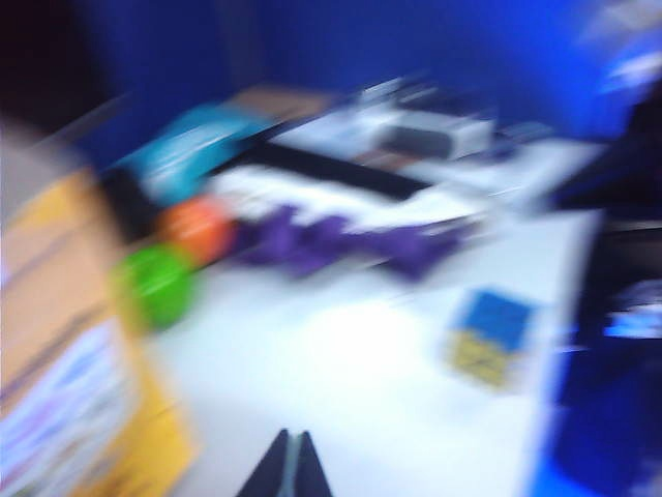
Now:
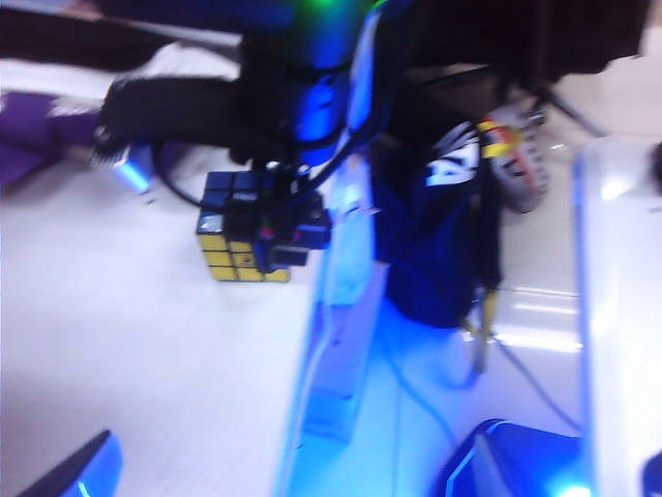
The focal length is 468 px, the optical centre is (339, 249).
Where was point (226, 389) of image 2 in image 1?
[464, 475]
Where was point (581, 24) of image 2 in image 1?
out of view
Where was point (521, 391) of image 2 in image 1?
out of view
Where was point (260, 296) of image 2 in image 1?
[492, 401]
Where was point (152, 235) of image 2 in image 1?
[400, 331]
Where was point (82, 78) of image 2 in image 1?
[363, 207]
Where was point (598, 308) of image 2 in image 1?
out of view
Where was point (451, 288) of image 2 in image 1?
[624, 452]
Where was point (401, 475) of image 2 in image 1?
out of view
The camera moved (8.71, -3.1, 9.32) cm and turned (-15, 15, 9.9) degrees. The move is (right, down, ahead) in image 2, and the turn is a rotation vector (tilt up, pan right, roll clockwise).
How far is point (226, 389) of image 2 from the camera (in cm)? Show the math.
Same point in image 1: (464, 475)
Lens distortion: small
Without the rotation = (464, 475) rotated by (15, -15, -9.9) degrees = (356, 321)
Disparity in x = 356 - 226 = 130 px
Pixels from centre = 356 - 339 = 17 px
Depth = (focal length * move right - pixels from centre * move ahead) / disparity = (468 * 8.71 - 17 * 9.32) / 130 = (4076.28 - 158.44) / 130 = 3917.84 / 130 = 30.1 cm
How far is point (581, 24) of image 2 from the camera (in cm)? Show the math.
Same point in image 1: out of view, so can't triangulate
Depth ≈ 97.3 cm
